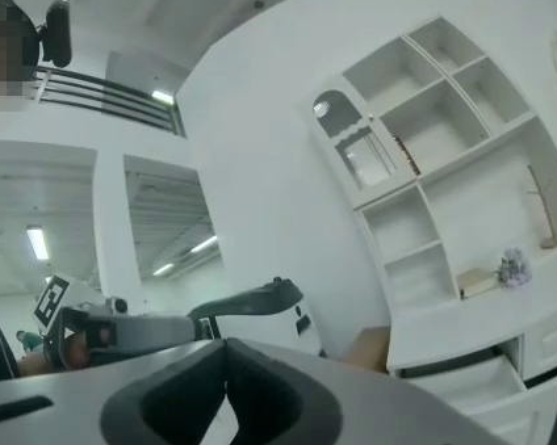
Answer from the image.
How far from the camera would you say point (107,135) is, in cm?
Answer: roughly 118.4cm
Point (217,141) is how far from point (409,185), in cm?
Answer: roughly 157.8cm
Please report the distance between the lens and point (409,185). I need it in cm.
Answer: roughly 80.2cm
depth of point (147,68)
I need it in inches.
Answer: roughly 109.0in
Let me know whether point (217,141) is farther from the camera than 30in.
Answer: yes
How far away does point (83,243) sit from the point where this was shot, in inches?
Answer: roughly 88.3in
